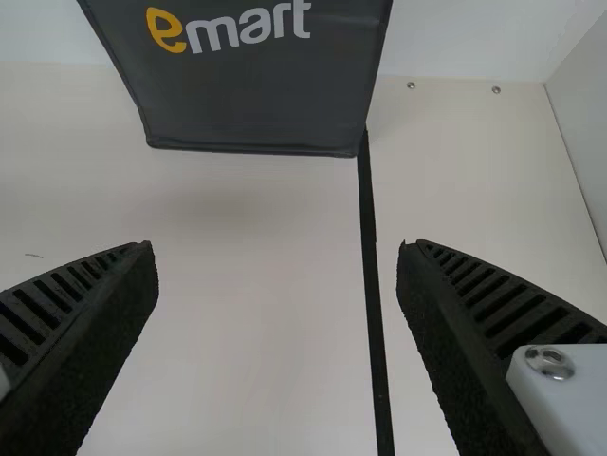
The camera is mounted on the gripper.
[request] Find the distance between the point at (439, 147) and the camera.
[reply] 54.5 centimetres
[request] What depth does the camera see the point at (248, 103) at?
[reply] 43.9 centimetres
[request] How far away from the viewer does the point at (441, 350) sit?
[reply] 11.7 centimetres
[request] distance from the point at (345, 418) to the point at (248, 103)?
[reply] 36.7 centimetres
